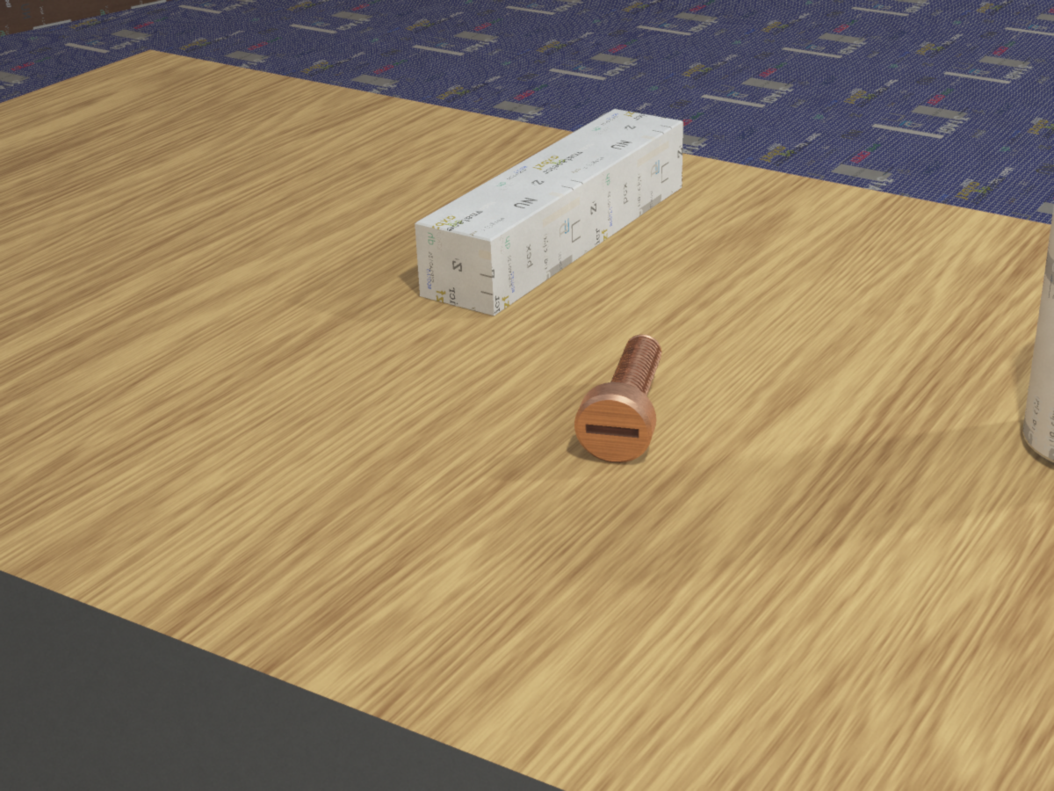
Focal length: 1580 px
Calculate the distance from the surface at <485, 779> to the bolt at <622, 406>. Tell me briefly.

About 192 millimeters.

Which is closer: the bolt at <622, 406>, the box at <547, 211>? Tell me briefly.

The bolt is closer to the camera.

camera distance: the surface at <294, 548> less than the surface at <474, 235>? Write 1 for yes and 0 for no.

1

Q: distance between the box at <547, 211> and the surface at <584, 236>? Tell me briefly.

My estimate is 41 millimeters.

what is distance of the surface at <398, 751> to the camera
Tell me briefly.

I'd estimate 454 millimeters.

nearer the camera? the surface at <584, 236> or the surface at <485, 779>
Tell me briefly.

The surface at <485, 779> sits closer.

Estimate the true distance between the surface at <294, 548> and the surface at <474, 235>. Tell me briefly.

Roughly 204 millimeters in a straight line.

Estimate the camera's range to the surface at <77, 665>. Tell me briefly.

Looks like 493 millimeters.

